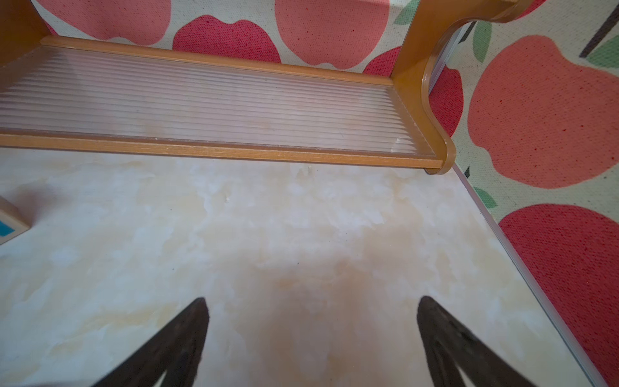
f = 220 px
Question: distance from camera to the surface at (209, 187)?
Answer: 204 millimeters

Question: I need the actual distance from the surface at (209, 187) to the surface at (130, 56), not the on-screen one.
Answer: 251 millimeters

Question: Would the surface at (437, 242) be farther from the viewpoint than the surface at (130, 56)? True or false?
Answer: False

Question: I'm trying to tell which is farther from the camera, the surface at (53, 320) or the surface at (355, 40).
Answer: The surface at (355, 40)

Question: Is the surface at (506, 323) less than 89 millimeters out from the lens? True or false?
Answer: False

